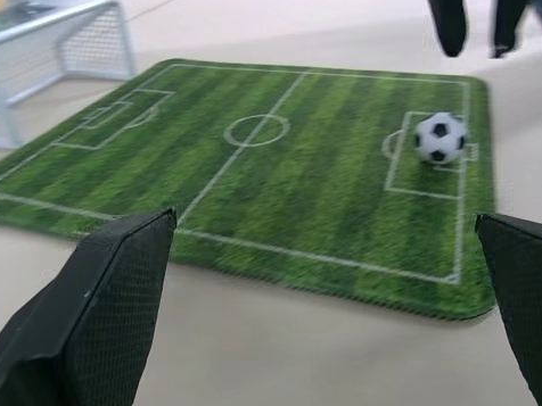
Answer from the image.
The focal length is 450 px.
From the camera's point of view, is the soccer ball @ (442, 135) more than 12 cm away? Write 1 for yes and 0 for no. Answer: 1
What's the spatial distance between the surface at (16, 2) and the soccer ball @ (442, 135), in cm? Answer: 45.6
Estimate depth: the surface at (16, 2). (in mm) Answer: 457
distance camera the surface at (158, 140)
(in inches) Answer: 9.7
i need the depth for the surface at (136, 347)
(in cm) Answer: 8.0
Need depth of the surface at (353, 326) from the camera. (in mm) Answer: 138
